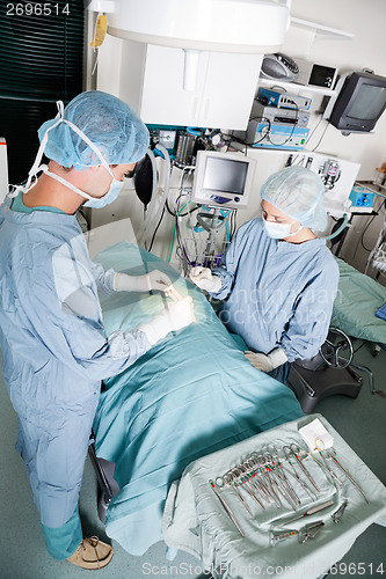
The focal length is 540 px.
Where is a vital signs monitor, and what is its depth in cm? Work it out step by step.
Position in the image: (223, 180)
Endpoints: (194, 178), (252, 180)
Apparent span = sqrt((252 - 194)^2 + (180 - 178)^2) = 58 px
Real span ≈ 29.1 cm
Depth = focal length * real span / apparent span = 540 * 29.1 / 58 = 270.9 cm
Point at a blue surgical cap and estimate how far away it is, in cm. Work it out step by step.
Position in the image: (99, 130)
Endpoints: (38, 136), (146, 129)
Apparent span = sqrt((146 - 38)^2 + (136 - 129)^2) = 108 px
Real span ≈ 27.8 cm
Depth = focal length * real span / apparent span = 540 * 27.8 / 108 = 139.0 cm
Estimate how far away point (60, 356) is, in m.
1.431
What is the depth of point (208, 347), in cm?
180.4
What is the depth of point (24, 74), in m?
2.733
